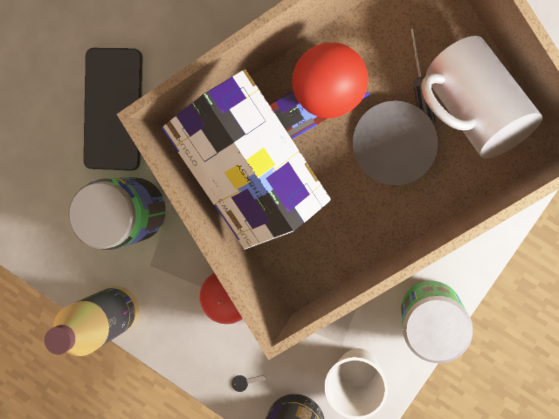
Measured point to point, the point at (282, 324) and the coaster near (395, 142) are 253 mm apart.
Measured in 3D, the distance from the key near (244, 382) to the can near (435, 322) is 277 mm.
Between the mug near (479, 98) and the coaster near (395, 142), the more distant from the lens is the coaster.
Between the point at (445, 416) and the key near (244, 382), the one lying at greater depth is the point at (445, 416).
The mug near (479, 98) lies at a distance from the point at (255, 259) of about 330 mm.
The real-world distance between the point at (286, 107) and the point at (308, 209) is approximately 143 mm.
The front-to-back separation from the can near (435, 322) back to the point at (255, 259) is 115 mm.
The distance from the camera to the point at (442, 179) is 851 mm.
